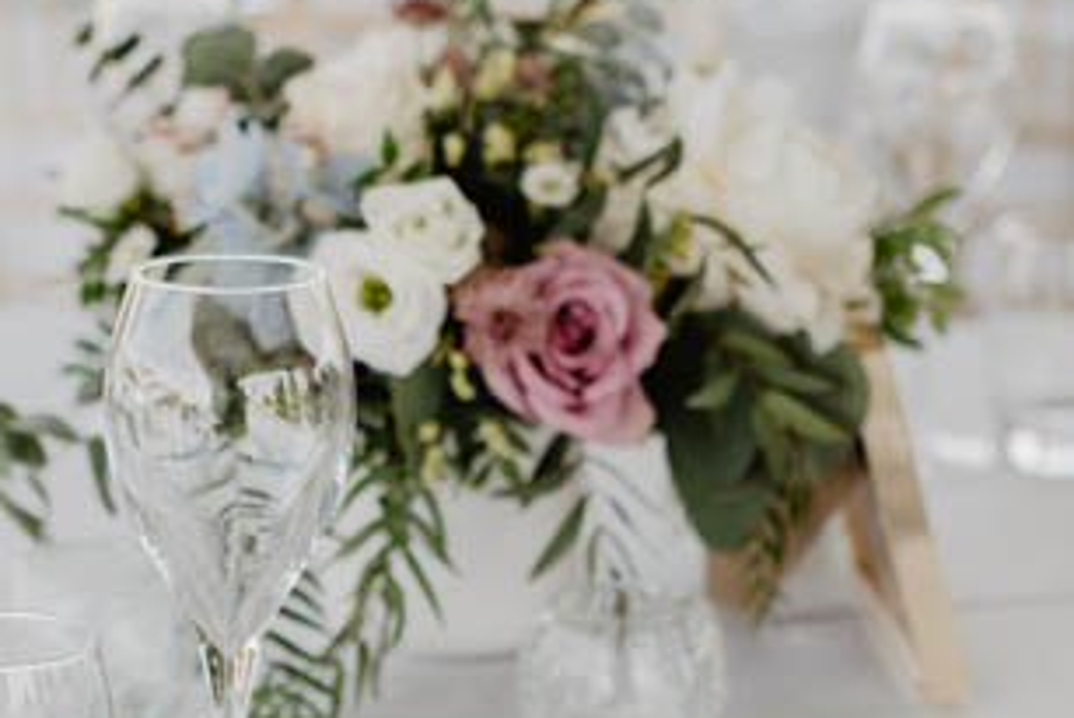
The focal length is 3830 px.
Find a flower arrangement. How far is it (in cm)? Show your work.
Pixel: (509, 281)
Opposite edges: (82, 253), (942, 316)
Size in pixels = √((942 − 82)² + (316 − 253)²) = 862 px
Physical size ≈ 31.2 cm
Distance = focal length × physical size ÷ size in pixels = 3830 × 31.2 ÷ 862 = 138.6 cm
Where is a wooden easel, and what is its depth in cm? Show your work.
Pixel: (900, 544)
Opposite edges: (858, 337), (928, 702)
Size in pixels = √((928 − 858)² + (702 − 337)²) = 372 px
Physical size ≈ 14.3 cm
Distance = focal length × physical size ÷ size in pixels = 3830 × 14.3 ÷ 372 = 147.2 cm
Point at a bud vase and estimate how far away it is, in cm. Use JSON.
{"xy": [627, 649], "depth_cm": 134.9}
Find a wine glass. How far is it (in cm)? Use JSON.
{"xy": [232, 544], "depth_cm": 117.3}
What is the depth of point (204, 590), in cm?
118.5
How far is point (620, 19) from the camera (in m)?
1.450
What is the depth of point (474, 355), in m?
1.356
